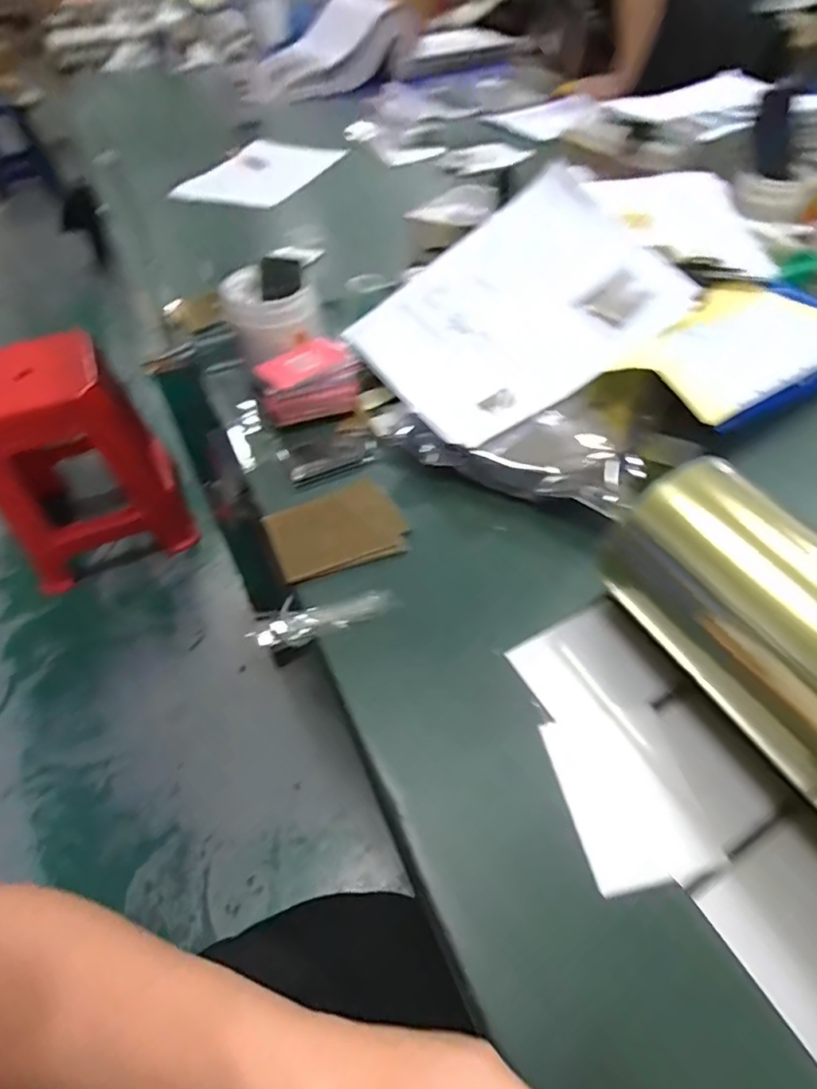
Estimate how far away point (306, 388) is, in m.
0.553
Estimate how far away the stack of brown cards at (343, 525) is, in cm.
49.0
